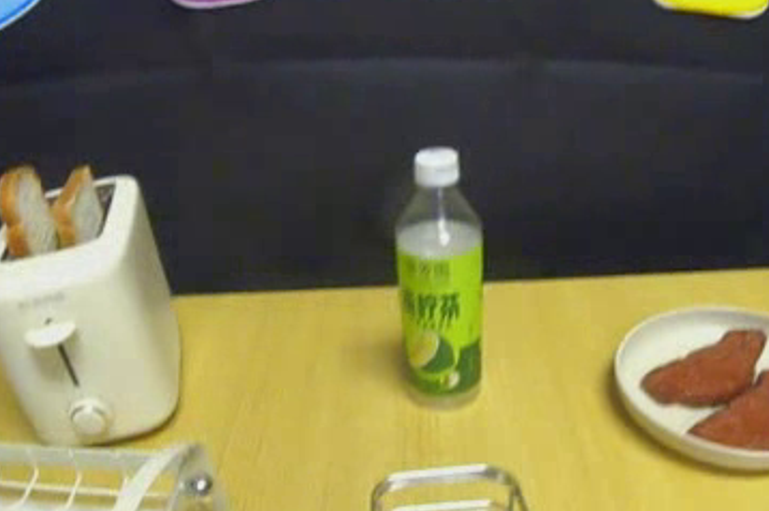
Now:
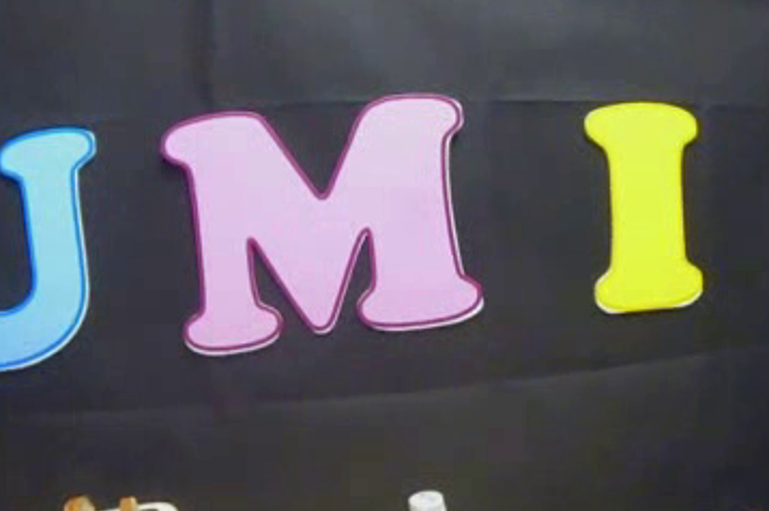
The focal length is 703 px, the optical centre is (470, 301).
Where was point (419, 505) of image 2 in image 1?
[427, 164]
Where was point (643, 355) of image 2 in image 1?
[694, 61]
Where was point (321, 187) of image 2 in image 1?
out of view
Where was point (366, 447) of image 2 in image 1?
[370, 118]
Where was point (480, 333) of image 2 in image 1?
[514, 5]
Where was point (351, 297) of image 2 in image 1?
out of view
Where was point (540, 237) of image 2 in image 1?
out of view
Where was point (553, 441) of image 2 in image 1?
[580, 147]
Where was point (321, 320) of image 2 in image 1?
out of view
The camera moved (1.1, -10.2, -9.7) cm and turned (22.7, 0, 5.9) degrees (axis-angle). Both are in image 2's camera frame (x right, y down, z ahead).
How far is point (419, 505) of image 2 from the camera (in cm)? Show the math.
Same point in image 1: (427, 164)
Lens distortion: too large to triangulate
Depth ≈ 54.1 cm
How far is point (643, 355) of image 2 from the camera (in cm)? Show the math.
Same point in image 1: (694, 61)
Lens distortion: too large to triangulate
Depth ≈ 87.8 cm
